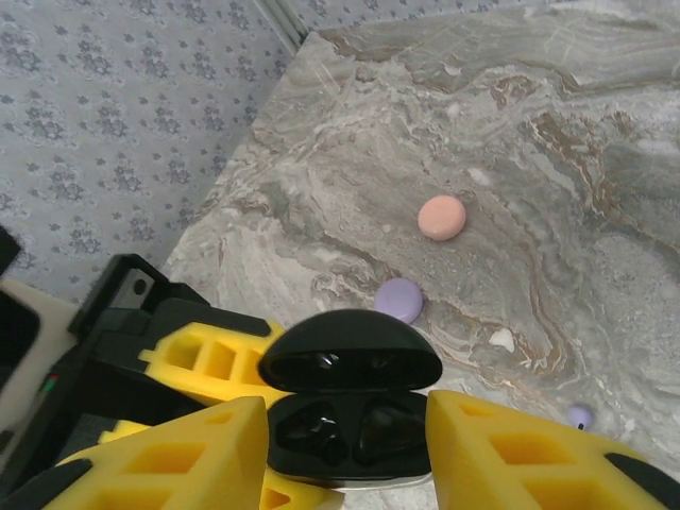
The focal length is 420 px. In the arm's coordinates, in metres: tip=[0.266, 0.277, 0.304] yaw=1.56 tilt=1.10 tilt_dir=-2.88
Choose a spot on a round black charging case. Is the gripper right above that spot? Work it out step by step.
Round black charging case: at (351, 427)
Going straight down, the gripper lands at: (366, 420)
Offset right in the image: about -0.005 m
Offset up in the image: about -0.001 m
Image right, in the arm's axes = (cos(yaw), sin(yaw)) = (cos(1.56), sin(1.56)) = (0.011, 1.000)
Image up, in the arm's axes = (-sin(yaw), cos(yaw)) = (-1.000, 0.011)
Move = offset right * image right + offset up * image up = -0.005 * (0.011, 1.000) + (-0.001) * (-1.000, 0.011) = (0.001, -0.005) m
New position = tip + move = (0.266, 0.277) + (0.001, -0.005) = (0.267, 0.272) m
Distance to move = sqrt(0.001^2 + (-0.005)^2) = 0.005 m
Lined up (within 0.02 m)? 0.005 < 0.02, so yes
